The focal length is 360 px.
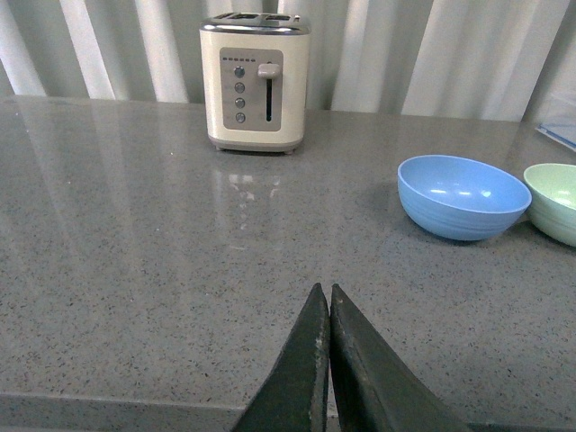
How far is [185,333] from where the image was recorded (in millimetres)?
268

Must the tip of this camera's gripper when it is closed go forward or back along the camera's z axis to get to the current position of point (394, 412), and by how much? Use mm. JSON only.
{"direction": "back", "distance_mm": 43}

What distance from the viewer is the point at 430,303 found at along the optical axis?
11.97 inches

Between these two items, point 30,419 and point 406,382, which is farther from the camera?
point 30,419

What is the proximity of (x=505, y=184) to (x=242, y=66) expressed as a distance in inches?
13.93

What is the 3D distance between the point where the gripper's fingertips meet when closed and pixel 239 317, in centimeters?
19.5

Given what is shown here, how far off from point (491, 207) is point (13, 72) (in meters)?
0.953

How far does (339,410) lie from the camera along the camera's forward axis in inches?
3.33

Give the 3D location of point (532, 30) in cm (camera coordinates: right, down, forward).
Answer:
(47.2, -36.9, 68.7)

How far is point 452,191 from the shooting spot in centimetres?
43.8

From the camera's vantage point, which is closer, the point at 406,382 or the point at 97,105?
the point at 406,382

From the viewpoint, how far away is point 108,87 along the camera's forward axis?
77.7cm

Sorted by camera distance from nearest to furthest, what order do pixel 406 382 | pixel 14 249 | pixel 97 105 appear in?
pixel 406 382, pixel 14 249, pixel 97 105

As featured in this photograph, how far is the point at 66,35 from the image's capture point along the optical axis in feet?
2.430

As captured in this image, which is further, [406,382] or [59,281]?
[59,281]

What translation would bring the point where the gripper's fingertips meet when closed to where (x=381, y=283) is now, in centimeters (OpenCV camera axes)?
(7.5, 3.5, 22.0)

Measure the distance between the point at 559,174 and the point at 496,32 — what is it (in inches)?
16.62

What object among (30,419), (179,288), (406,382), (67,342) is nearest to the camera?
(406,382)

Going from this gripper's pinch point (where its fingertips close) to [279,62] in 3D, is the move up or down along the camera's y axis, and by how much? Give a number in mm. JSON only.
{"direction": "up", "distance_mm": 231}

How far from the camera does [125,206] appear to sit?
1.373 feet

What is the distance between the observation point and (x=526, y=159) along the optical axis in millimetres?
600

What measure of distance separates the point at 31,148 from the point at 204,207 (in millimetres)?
345

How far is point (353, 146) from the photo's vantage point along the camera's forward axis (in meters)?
0.615

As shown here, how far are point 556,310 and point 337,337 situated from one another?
31.6 centimetres

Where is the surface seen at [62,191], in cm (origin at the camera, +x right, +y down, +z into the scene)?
(-28.1, -3.8, 44.5)

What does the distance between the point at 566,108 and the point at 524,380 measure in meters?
0.762

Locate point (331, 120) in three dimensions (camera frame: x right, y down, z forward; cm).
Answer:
(9.0, -20.9, 74.0)
